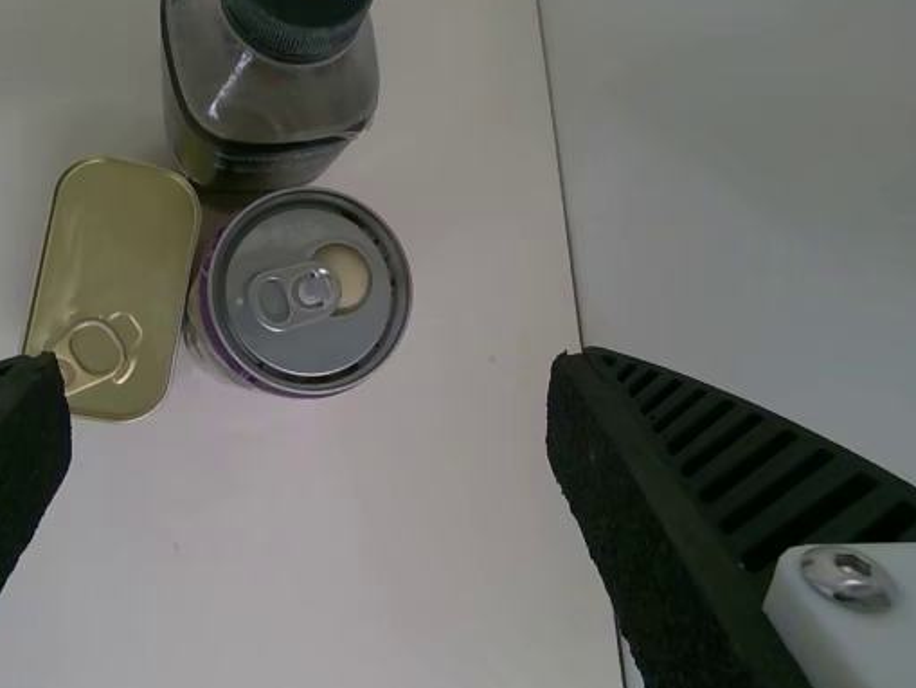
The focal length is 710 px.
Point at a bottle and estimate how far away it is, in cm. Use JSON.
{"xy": [269, 29], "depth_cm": 18.0}
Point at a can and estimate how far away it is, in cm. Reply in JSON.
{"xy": [299, 290], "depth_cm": 18.5}
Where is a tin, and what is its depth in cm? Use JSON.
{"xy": [108, 307], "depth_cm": 27.1}
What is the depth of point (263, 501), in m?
0.33
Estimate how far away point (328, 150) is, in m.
0.24
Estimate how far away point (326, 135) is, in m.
0.23
